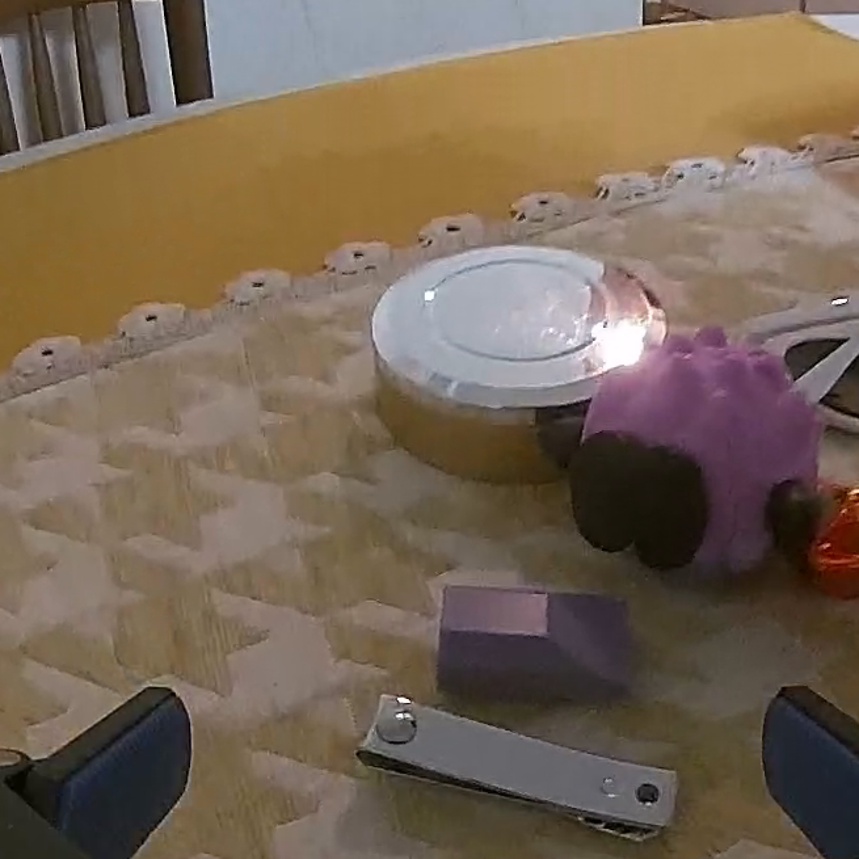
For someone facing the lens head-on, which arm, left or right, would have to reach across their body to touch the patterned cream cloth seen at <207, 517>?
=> left
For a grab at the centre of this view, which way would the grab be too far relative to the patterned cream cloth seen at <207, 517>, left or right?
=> right
